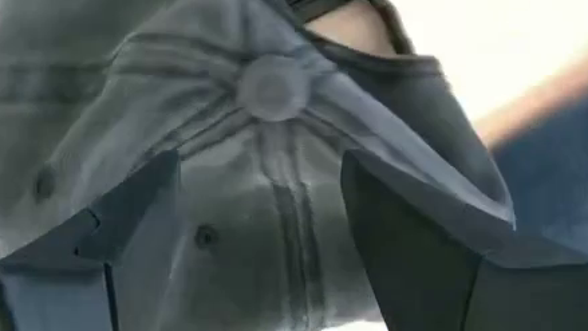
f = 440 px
to get to the grey cap, which way does the gripper go and how far on each axis

0.2 centimeters to the left, 2.9 centimeters up and 3.4 centimeters forward

What's the left-right, up-down, front-back correction to get the jaws on the crown button?

0.1 centimeters to the right, 1.6 centimeters up and 2.2 centimeters forward

